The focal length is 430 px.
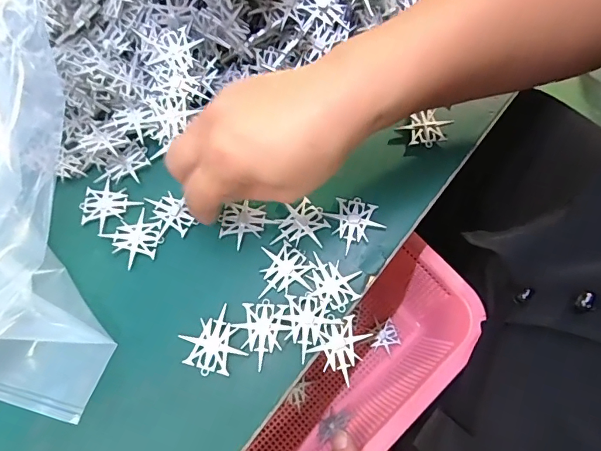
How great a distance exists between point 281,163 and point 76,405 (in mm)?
171

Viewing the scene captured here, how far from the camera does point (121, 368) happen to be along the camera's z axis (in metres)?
0.248

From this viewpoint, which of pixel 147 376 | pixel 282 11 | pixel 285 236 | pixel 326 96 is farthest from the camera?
pixel 282 11

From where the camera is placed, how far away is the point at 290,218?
0.285 meters

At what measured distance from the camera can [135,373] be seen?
0.813 feet

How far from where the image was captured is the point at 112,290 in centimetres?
26.6

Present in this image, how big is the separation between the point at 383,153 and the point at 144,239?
0.579ft

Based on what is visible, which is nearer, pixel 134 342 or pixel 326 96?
pixel 326 96

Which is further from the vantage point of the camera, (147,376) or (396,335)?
(396,335)

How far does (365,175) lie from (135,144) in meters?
0.166

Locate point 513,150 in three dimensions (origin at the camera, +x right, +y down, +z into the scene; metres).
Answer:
(0.265, -0.094, 0.529)

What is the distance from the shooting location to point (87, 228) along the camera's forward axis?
0.931 ft

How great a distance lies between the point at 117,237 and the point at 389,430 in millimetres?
239

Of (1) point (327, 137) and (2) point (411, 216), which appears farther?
(2) point (411, 216)

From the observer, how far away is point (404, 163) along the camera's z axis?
0.308 m

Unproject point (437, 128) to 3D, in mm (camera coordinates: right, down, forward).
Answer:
(100, -71, 312)

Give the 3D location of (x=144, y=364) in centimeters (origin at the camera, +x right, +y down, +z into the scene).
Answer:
(-9.1, 8.2, 24.9)

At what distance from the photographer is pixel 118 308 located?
0.261m

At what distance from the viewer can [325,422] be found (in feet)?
1.246

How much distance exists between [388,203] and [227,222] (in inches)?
4.36

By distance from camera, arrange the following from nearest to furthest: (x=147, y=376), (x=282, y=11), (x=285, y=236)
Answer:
(x=147, y=376), (x=285, y=236), (x=282, y=11)

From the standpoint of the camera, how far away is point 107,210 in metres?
0.288

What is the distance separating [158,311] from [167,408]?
56 mm
